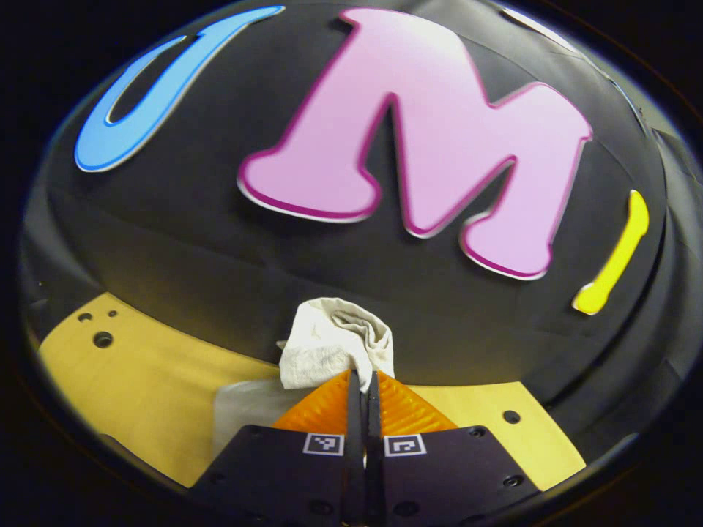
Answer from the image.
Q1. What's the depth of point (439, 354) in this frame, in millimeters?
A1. 299 millimeters

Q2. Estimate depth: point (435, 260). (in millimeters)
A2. 222 millimeters

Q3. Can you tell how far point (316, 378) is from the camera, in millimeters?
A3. 136 millimeters

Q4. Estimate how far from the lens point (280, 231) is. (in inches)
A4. 8.1 inches

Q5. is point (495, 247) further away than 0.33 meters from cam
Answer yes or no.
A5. No

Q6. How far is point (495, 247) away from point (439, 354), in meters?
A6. 0.192 meters

